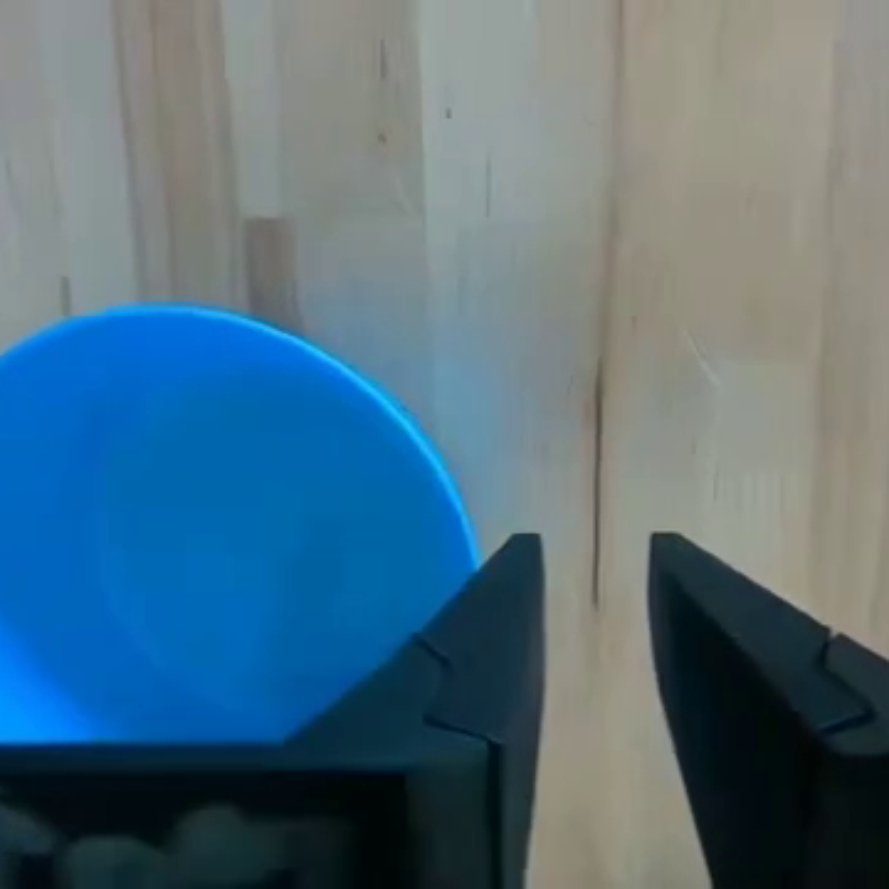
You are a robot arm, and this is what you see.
I want to know the distance between the gripper fingertips and the blue bowl near (186, 542). Use a full sentence.
The separation between the fingertips and the blue bowl near (186, 542) measures 0.134 m.
